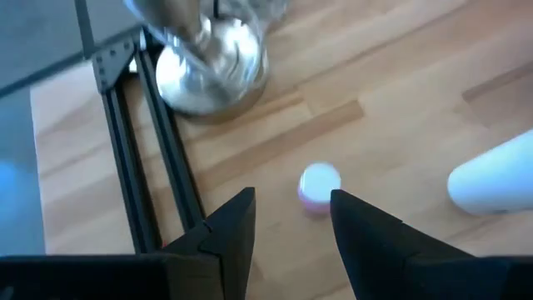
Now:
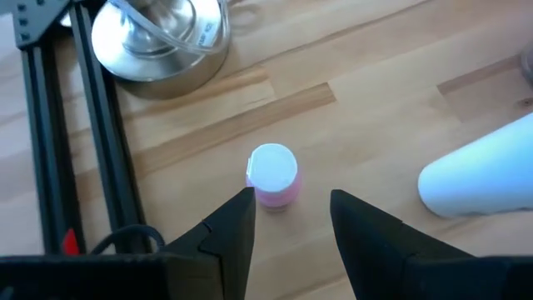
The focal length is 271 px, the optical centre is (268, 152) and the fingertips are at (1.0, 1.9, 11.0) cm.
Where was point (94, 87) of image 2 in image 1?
[160, 120]
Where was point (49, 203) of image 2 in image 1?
[135, 217]
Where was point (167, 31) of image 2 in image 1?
[218, 70]
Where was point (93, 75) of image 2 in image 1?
[158, 109]
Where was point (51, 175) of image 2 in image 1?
[134, 193]
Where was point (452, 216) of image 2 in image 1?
[483, 214]
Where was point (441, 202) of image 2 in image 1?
[472, 202]
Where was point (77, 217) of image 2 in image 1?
[156, 228]
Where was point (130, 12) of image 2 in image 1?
[187, 56]
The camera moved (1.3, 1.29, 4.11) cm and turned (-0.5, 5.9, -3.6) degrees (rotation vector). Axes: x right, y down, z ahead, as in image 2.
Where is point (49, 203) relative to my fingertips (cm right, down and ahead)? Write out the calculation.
Match in image 1: (135, 217)
Lens distortion: small
Corrected for the turn = (135, 217) rotated by (0.5, -5.9, 3.6) degrees = (95, 208)
Parallax in x = 95 - 49 = 46 px
Pixels from centre = 95 - 268 = -173 px
Depth = (focal length * move right - pixels from centre * move ahead) / parallax = (271 * 1.3 - (-173) * 4.11) / 46 = (352.3 - (-711.03)) / 46 = 1063.33 / 46 = 23.1 cm
Right of the camera: about -19.0 cm
Down from the camera: about 4.4 cm
Offset = (right, down, depth) - fingertips = (-19.0, 4.4, 23.1) - (1.0, 1.9, 11.0) = (-20.0, 2.5, 12.1) cm
Between the fingers? no
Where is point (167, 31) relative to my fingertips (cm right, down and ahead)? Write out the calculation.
Match in image 1: (218, 70)
Lens distortion: small
Corrected for the turn = (218, 70) rotated by (0.5, -5.9, 3.6) degrees = (194, 61)
Parallax in y = 61 - 31 = 30 px
Pixels from centre = 61 - 152 = -91 px
Depth = (focal length * move down - pixels from centre * move ahead) / parallax = (271 * 1.29 - (-91) * 4.11) / 30 = (349.59 - (-374.01)) / 30 = 723.6 / 30 = 24.1 cm
Right of the camera: about -9.1 cm
Down from the camera: about -10.9 cm
Offset = (right, down, depth) - fingertips = (-9.1, -10.9, 24.1) - (1.0, 1.9, 11.0) = (-10.1, -12.8, 13.1) cm
Between the fingers? no
